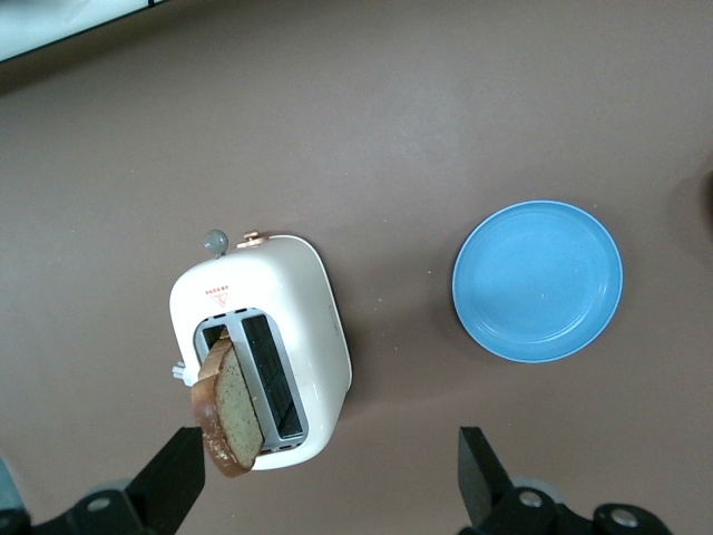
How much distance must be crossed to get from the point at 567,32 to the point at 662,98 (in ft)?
0.430

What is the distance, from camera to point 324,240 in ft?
1.815

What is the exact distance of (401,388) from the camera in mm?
582

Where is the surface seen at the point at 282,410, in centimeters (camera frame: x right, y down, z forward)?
(-8.0, 14.1, 44.1)

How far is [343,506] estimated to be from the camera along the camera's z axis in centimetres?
62.6

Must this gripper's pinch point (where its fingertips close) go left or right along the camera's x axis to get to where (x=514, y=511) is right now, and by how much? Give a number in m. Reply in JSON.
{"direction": "right", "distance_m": 0.046}

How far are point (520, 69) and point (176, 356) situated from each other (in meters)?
0.576

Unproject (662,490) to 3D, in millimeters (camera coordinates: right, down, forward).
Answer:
(404, 292, 573)

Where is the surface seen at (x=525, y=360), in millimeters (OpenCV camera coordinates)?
(206, 110, 538)

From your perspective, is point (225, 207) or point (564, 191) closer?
point (564, 191)

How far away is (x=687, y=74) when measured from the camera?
1.569 ft

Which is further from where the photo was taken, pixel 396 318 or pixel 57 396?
pixel 57 396

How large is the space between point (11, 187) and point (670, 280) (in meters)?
0.862

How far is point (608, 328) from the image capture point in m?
0.540

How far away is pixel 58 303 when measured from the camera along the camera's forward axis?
60.7 cm

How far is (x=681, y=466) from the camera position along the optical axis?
1.850 ft

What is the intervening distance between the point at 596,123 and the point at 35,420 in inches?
34.54

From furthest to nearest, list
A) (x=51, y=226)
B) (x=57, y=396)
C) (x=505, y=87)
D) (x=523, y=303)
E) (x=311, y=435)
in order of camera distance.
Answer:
(x=57, y=396), (x=51, y=226), (x=523, y=303), (x=505, y=87), (x=311, y=435)

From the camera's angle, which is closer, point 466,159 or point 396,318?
point 466,159

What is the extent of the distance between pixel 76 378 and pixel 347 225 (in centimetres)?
46.1

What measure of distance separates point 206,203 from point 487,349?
1.324 ft

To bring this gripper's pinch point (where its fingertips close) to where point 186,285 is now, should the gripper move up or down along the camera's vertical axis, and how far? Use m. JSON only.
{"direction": "up", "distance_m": 0.050}

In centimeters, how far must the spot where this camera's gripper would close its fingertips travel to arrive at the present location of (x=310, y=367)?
25.9

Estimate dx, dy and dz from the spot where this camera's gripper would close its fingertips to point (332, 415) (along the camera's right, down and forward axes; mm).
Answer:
(-18, 85, 281)

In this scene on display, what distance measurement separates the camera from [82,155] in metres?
0.562

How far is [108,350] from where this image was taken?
0.613 metres

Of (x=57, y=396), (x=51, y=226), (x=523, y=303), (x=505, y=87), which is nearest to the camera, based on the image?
(x=505, y=87)
